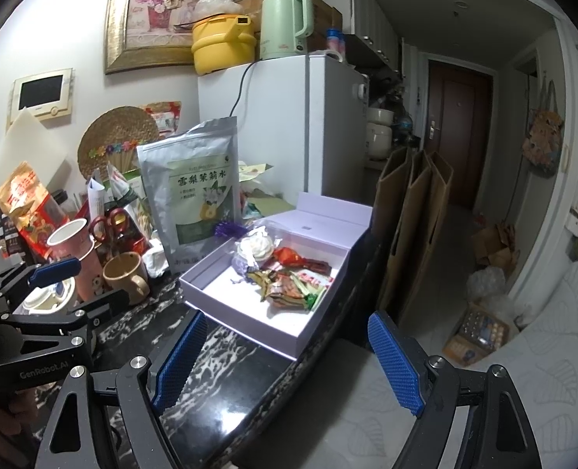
(1) The open lilac box located at (254,330) is how far from the camera?
Solution: 31.4 centimeters from the camera.
(2) please estimate depth for the point at (125,420)
Solution: 4.2 centimeters.
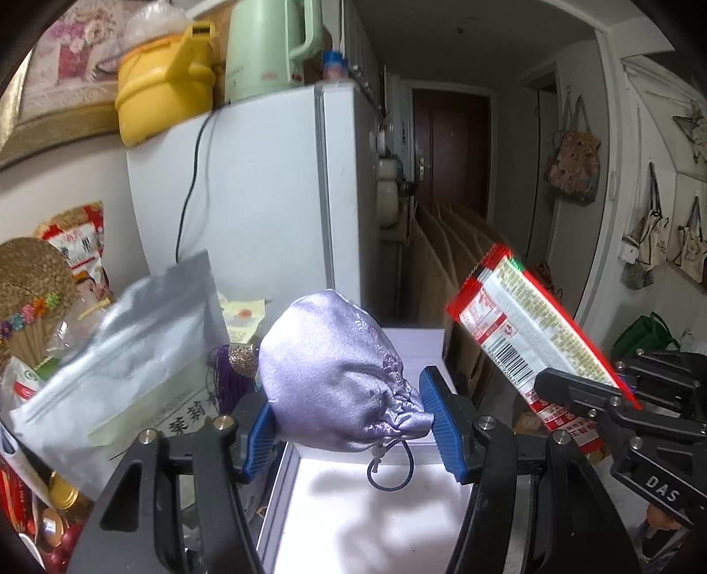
(3) The purple pouch located at (336,375) is how far from the camera?
Solution: 8.4 centimeters from the camera.
(4) please estimate depth for the open white box located at (385,507)
Solution: 24.6 centimeters.
